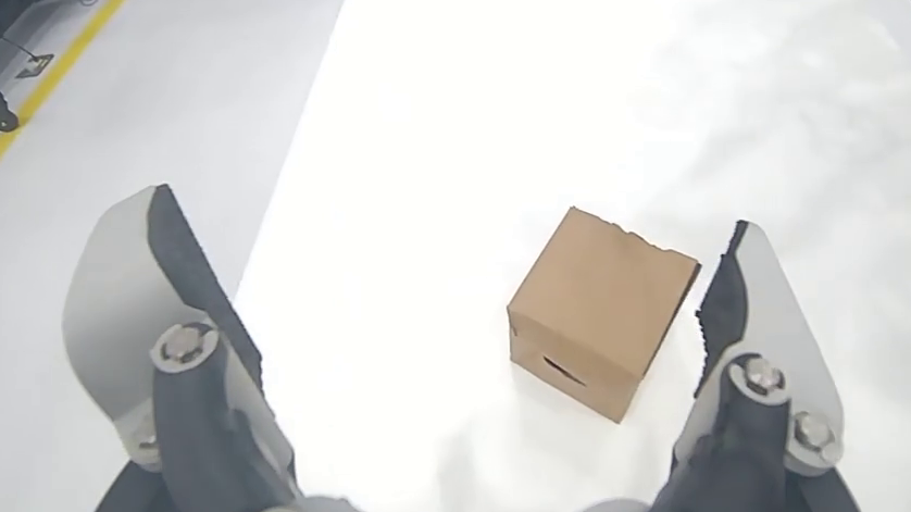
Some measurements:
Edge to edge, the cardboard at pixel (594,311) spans 7.7 centimeters.
